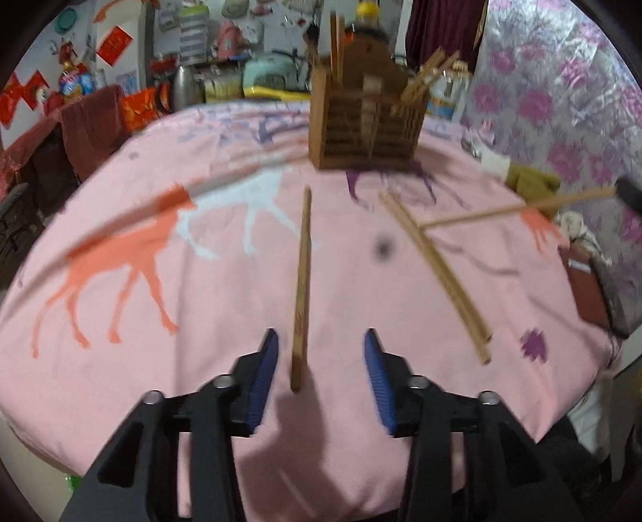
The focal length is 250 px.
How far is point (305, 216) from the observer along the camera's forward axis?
0.232m

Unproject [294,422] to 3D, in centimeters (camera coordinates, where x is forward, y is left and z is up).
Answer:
(11.2, 1.5, -7.8)

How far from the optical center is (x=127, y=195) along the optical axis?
235 millimetres

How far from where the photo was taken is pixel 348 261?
0.197 metres

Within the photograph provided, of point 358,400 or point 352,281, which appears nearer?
point 358,400

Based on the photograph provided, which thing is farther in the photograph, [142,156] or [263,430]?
[142,156]

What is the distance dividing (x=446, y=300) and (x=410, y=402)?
0.429 ft

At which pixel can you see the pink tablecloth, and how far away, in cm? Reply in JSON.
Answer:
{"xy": [120, 361], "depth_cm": 11.4}

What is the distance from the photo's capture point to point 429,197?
0.945 ft

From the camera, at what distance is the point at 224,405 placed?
66mm

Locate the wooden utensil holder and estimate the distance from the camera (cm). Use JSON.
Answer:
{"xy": [365, 124], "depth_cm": 26.4}

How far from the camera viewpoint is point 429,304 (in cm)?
17.5

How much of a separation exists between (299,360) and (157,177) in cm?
30.8

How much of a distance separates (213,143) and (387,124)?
0.280m

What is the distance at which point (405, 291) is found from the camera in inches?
7.14

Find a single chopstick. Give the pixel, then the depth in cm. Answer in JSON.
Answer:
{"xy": [301, 289], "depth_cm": 17.3}

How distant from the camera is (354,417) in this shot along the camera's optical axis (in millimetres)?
117

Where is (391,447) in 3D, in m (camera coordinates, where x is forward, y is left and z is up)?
(0.105, -0.037, -0.093)

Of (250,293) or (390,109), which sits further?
(390,109)

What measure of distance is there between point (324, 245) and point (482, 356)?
0.506ft
